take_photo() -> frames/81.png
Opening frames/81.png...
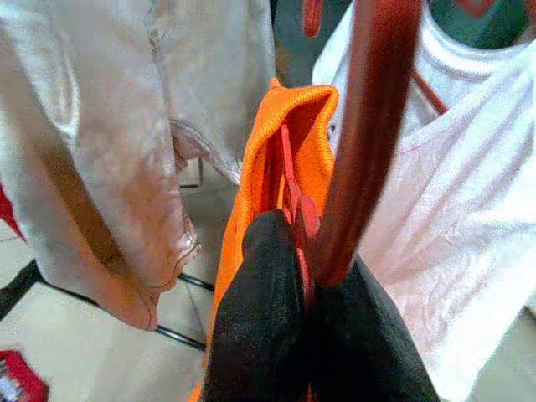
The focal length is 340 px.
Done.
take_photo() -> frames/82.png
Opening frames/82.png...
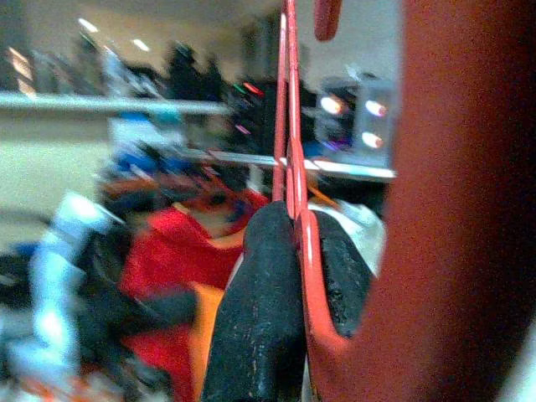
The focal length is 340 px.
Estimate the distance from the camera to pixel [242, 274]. 6.6 cm
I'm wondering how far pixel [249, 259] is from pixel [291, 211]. 2.6 cm
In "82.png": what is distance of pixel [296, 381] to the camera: 6.0 cm
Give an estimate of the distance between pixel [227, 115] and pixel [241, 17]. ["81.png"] 11.3 cm
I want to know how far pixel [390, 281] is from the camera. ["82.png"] 5.4 cm
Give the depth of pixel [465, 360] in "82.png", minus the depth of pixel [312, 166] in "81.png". -6.8 cm
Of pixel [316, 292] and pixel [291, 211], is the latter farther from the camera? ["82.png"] Yes
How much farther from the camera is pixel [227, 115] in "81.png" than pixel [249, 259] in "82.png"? 35.2 cm
